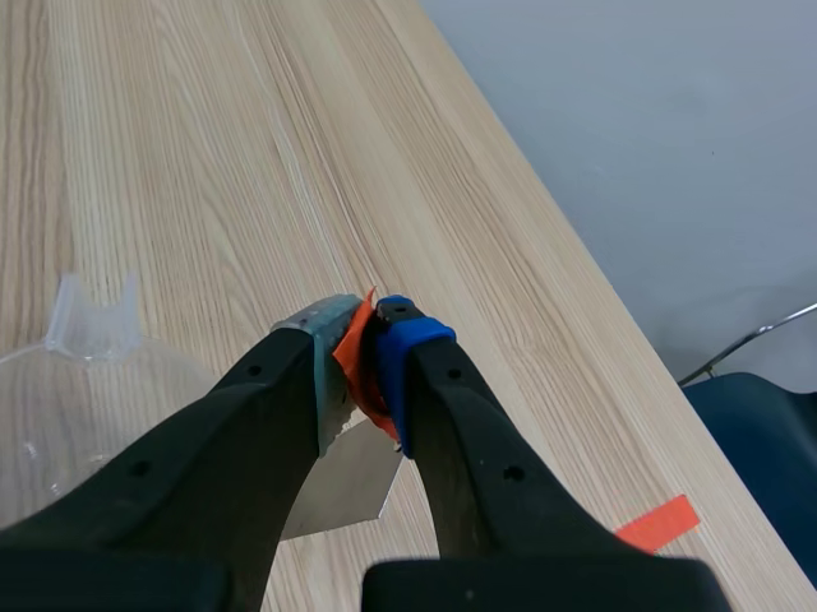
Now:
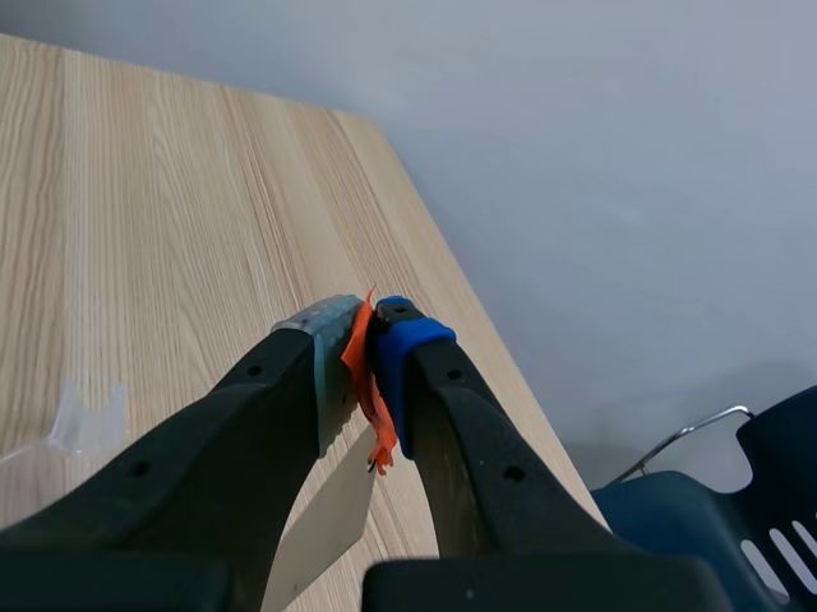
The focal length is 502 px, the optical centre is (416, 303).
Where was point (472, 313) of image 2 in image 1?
[537, 197]
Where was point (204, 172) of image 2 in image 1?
[217, 48]
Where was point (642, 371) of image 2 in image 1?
[714, 268]
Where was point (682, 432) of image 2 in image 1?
[759, 331]
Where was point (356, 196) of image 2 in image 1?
[394, 72]
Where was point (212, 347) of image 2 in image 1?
[244, 240]
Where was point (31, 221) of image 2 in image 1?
[20, 105]
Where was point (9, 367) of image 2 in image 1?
[13, 269]
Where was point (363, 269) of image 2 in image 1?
[409, 152]
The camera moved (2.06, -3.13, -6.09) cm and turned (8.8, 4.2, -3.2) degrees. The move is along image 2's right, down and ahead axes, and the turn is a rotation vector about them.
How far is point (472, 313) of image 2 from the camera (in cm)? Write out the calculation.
Match in image 1: (537, 197)
Lens distortion: small
With the camera's turn undone = (537, 197) rotated by (-8.8, -4.2, 3.2) degrees = (500, 282)
Disparity in y = 282 - 313 = -31 px
Pixels from centre = 282 - 303 = -21 px
Depth = (focal length * move down - pixels from centre * move ahead) / disparity = (502 * (-3.13) - (-21) * (-6.09)) / (-31) = (-1571.26 - 127.89) / (-31) = -1699.15 / (-31) = 54.8 cm
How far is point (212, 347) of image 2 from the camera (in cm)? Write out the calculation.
Match in image 1: (244, 240)
Lens distortion: small
With the camera's turn undone = (244, 240) rotated by (-8.8, -4.2, 3.2) degrees = (205, 306)
Disparity in y = 306 - 347 = -41 px
Pixels from centre = 306 - 303 = 3 px
Depth = (focal length * move down - pixels from centre * move ahead) / disparity = (502 * (-3.13) - 3 * (-6.09)) / (-41) = (-1571.26 - (-18.27)) / (-41) = -1552.99 / (-41) = 37.9 cm
